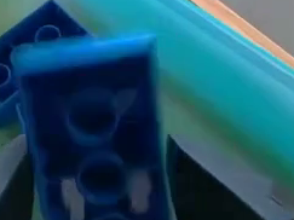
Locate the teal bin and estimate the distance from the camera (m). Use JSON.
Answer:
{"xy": [253, 123], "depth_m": 0.188}

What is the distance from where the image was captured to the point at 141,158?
0.308 ft

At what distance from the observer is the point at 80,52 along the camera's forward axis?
0.287ft

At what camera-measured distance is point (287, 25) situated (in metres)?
1.29

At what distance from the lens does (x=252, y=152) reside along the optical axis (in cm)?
19.8

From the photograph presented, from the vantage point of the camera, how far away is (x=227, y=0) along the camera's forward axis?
4.293ft

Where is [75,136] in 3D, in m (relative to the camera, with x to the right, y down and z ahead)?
(-0.017, 0.006, 0.089)

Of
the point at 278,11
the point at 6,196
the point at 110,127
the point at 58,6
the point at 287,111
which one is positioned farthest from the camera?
the point at 278,11

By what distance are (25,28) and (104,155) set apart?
0.12m

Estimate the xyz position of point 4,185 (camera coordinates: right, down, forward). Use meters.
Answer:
(-0.027, 0.014, 0.071)

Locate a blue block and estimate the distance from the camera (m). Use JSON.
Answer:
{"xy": [96, 166], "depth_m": 0.092}

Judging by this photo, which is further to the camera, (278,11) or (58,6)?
(278,11)

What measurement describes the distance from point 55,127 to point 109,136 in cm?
1.3

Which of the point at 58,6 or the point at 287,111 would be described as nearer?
the point at 287,111

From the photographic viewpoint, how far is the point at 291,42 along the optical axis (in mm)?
1268

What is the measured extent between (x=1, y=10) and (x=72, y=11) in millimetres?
38

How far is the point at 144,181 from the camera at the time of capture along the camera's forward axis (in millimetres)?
95

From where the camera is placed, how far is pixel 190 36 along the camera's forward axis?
16.9cm

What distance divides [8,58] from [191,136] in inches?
3.88
